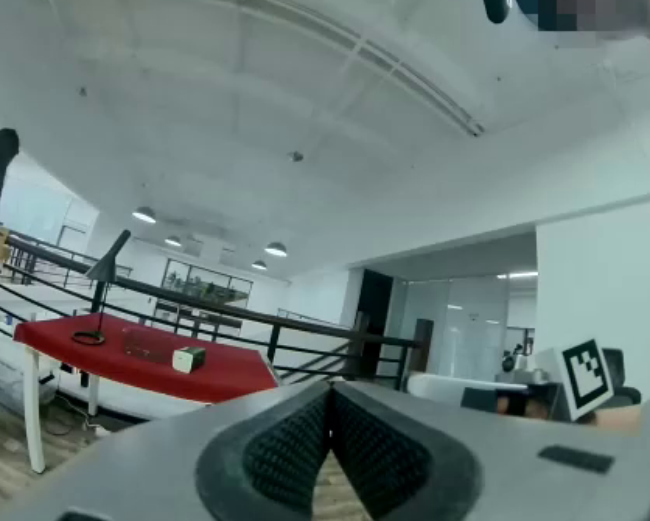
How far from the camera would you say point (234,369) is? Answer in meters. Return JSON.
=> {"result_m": 1.11}
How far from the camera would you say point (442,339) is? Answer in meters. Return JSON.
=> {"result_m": 4.27}
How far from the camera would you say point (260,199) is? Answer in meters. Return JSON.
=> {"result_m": 5.85}
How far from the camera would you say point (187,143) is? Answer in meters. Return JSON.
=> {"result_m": 4.04}
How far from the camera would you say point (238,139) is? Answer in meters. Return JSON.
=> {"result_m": 3.77}
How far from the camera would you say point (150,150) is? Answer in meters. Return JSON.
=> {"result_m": 4.23}
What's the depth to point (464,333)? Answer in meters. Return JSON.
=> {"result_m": 3.88}
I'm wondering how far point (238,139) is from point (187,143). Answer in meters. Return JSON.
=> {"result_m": 1.27}
